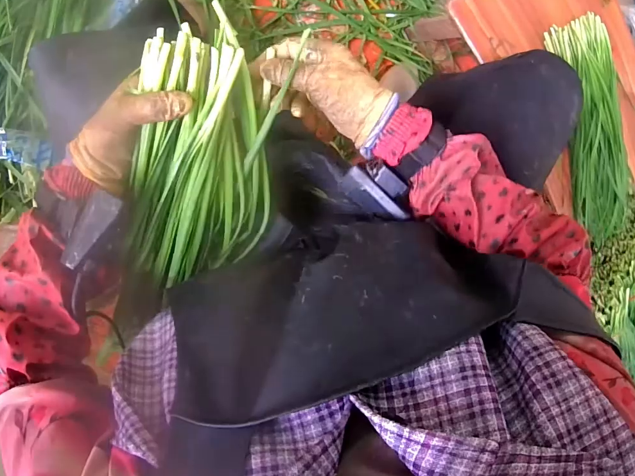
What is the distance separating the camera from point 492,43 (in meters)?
0.49

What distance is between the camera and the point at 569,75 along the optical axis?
36.4 cm

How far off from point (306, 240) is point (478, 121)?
240mm

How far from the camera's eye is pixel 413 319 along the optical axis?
230 mm

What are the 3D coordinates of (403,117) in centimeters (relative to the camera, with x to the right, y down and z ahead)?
(7.2, -9.8, 31.0)

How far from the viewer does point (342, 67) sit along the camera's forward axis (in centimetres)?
30.2

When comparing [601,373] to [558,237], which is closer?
[601,373]

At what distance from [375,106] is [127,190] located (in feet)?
0.73

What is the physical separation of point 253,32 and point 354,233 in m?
0.56

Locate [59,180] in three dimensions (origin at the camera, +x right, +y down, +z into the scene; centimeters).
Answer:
(-21.5, -4.0, 27.6)

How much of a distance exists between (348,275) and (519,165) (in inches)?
10.45

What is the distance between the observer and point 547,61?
364 mm

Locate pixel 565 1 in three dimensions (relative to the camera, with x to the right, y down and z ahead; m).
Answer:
(0.438, -0.382, 0.486)

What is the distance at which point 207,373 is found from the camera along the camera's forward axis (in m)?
0.22

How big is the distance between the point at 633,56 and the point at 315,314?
32.32 inches

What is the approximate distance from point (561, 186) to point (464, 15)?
0.35m

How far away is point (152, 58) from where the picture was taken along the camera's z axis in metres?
0.27

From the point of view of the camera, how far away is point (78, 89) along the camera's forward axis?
325mm

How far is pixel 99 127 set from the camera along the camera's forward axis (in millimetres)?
269
